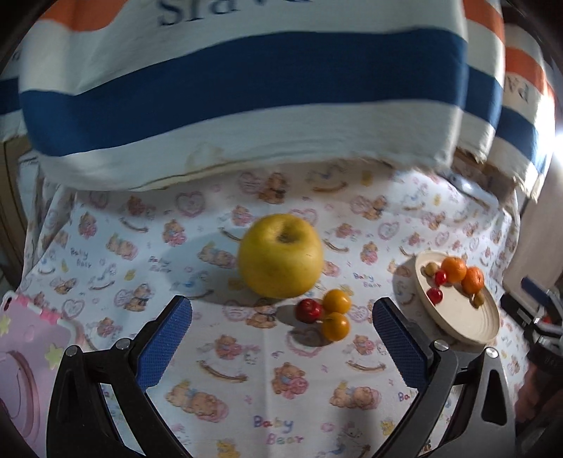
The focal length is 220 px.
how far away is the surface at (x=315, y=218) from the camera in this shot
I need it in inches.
10.1
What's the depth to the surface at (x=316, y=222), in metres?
0.259
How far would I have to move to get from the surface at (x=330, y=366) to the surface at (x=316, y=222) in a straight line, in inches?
6.4
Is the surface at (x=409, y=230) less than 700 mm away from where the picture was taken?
yes
